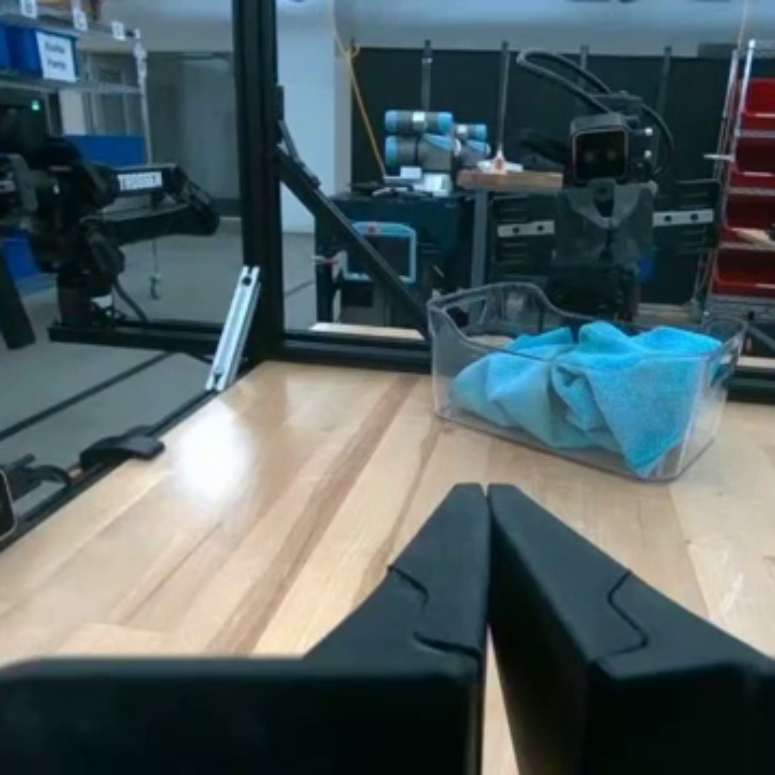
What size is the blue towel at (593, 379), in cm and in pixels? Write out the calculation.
Physical size ≈ 15.4 cm
Edges: (506, 350), (691, 412)
Size in pixels = √((691 - 506)² + (412 - 350)²) = 195 px
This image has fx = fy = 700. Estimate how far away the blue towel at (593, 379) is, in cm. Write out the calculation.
Distance = focal length · physical size / size in pixels = 700 · 15.4 / 195 = 55.3 cm
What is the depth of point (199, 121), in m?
4.23
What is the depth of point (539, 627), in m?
0.07
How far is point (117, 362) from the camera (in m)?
3.42
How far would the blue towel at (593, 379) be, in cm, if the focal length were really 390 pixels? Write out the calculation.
Distance = focal length · physical size / size in pixels = 390 · 15.4 / 195 = 30.8 cm
